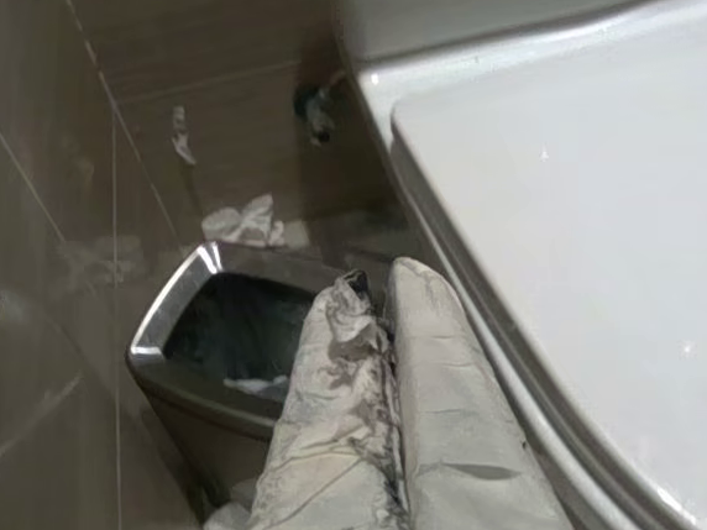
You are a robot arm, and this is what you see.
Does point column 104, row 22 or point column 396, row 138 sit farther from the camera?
Point column 104, row 22
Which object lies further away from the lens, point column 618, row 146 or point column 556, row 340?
Point column 618, row 146
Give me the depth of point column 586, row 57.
0.668m
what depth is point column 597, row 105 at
0.634m
